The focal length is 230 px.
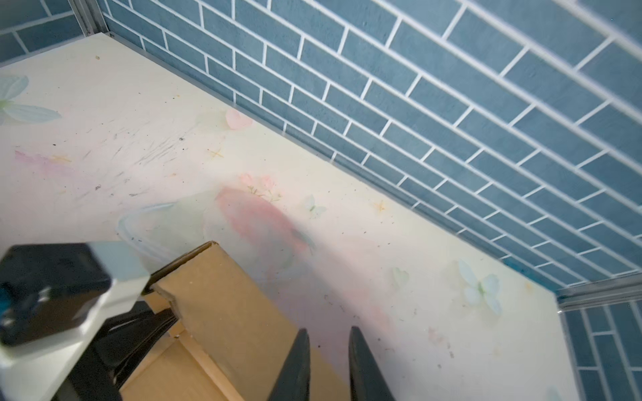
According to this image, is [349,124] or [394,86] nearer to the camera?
[394,86]

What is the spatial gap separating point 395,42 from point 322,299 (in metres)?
0.370

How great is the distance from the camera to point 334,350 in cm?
31.7

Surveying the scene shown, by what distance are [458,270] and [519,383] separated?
19.1 cm

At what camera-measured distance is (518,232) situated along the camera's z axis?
47.9cm

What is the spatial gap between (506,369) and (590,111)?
397 millimetres

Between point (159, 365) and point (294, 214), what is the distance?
0.251 m

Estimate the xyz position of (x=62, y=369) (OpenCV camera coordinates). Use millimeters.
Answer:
(-130, 73, 110)

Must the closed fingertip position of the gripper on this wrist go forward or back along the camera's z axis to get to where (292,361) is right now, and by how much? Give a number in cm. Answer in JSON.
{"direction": "back", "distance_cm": 2.0}

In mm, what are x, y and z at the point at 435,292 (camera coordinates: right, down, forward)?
(202, 143, 420)

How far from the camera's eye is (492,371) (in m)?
0.382

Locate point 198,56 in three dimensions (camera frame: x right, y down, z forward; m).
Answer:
(-0.263, -0.296, 0.463)

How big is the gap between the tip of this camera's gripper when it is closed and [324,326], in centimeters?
25.7

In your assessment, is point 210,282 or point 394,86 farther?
point 394,86

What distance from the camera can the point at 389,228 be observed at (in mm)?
457

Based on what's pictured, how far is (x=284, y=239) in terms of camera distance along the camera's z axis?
1.218 ft

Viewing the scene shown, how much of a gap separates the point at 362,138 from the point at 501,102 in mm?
221

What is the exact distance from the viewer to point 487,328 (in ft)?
1.375

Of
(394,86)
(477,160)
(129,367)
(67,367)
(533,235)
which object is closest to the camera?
(67,367)

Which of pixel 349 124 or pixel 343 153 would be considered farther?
pixel 343 153

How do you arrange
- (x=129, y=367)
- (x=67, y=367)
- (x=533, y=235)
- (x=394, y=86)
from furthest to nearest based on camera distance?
(x=533, y=235)
(x=394, y=86)
(x=129, y=367)
(x=67, y=367)

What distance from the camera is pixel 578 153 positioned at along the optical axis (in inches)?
13.36

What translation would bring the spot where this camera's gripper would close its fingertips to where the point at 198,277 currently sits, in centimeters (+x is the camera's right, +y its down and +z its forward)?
(-8.9, -0.6, 6.4)

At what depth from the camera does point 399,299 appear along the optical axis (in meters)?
0.388

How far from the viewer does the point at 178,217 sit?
33.5 cm

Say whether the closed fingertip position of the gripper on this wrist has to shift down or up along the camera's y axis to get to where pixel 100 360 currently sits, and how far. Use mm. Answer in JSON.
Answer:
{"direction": "down", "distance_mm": 37}

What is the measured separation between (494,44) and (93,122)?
59.6 centimetres
